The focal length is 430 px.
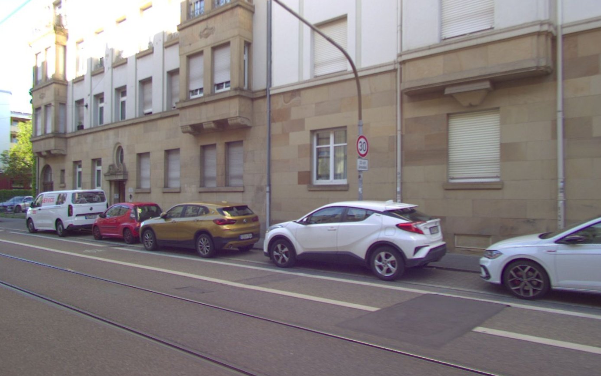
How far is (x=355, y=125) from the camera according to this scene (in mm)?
13682

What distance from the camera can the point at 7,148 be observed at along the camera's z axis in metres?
61.3

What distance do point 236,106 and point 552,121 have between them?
9.82m

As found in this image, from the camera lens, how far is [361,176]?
11.7 meters

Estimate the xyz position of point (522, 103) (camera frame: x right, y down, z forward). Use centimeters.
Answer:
(533, -198, 1099)

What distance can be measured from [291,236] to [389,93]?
555cm

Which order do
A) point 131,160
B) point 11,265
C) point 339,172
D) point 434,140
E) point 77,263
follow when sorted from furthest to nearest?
point 131,160, point 339,172, point 434,140, point 77,263, point 11,265

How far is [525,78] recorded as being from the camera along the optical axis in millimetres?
10959

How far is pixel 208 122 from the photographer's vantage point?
16.8 meters

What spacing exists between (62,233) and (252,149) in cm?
894

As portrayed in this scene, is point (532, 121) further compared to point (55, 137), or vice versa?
point (55, 137)

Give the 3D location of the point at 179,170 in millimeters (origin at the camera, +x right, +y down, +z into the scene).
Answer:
(-5525, -756, 19361)

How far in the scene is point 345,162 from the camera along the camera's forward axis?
48.0ft

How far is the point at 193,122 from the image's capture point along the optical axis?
17.3m

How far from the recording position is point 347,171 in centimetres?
1386

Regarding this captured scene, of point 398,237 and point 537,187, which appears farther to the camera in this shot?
point 537,187

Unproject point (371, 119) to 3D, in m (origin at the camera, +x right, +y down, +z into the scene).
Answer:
(2.11, -2.01, 13.36)

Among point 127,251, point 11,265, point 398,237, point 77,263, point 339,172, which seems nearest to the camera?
point 398,237

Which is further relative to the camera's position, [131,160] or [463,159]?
[131,160]

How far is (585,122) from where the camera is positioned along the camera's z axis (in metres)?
10.2

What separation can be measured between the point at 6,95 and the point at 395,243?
7116cm

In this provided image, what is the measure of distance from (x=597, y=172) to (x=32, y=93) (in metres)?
30.5

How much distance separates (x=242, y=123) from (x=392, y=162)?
5.94 meters
